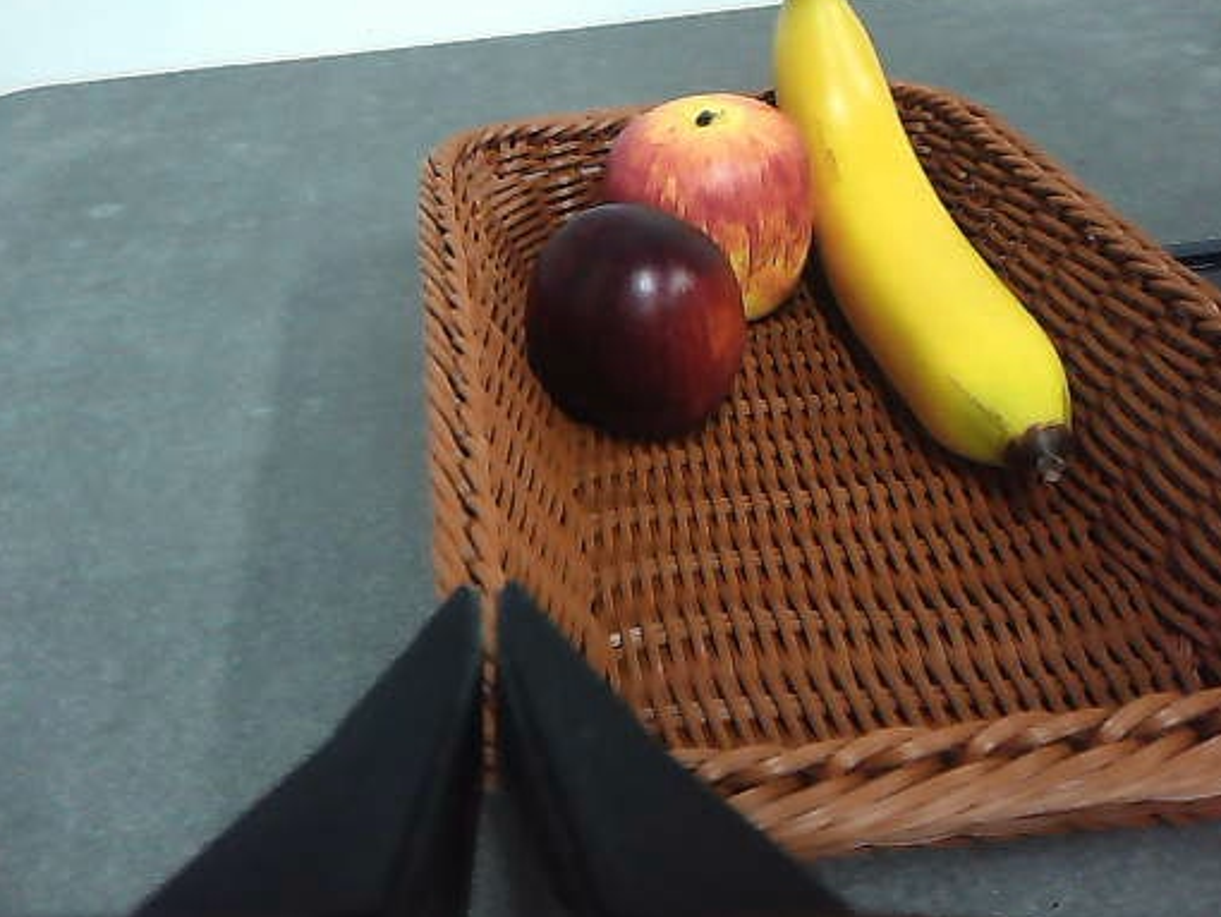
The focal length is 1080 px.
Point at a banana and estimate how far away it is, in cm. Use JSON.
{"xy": [906, 235], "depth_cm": 33.2}
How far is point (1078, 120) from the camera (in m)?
0.521
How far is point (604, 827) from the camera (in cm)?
7.5
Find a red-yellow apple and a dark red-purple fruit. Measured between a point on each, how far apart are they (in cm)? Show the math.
Red-yellow apple: pixel (726, 187), depth ≈ 33.2 cm
Dark red-purple fruit: pixel (635, 322), depth ≈ 29.6 cm
Difference across the image ≈ 5.3 cm
Depth difference = 33.2 − 29.6 = 3.6 cm
Distance = √(difference across the image² + depth difference²) = √(5.3² + 3.6²) = 6.4 cm
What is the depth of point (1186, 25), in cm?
62.3
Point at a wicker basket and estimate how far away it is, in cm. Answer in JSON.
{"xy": [855, 616], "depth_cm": 26.2}
